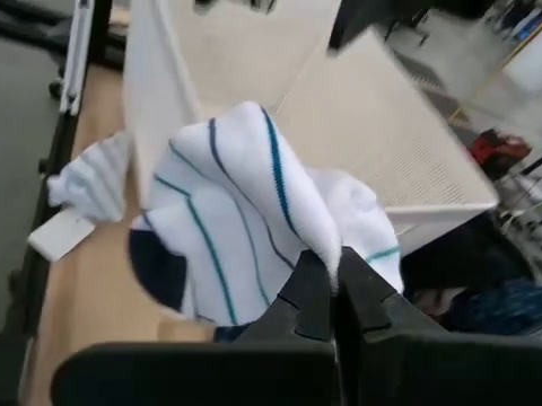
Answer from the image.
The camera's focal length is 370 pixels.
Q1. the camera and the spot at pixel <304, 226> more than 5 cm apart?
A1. Yes.

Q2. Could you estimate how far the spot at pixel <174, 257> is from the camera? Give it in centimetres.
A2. Roughly 15.1 cm.

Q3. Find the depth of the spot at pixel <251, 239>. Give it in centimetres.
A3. Roughly 13.9 cm.

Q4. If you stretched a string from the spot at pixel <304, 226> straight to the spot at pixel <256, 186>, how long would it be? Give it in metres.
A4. Roughly 0.025 m.

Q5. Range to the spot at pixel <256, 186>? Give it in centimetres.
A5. Roughly 12.5 cm.

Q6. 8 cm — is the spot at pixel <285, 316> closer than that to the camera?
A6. Yes.

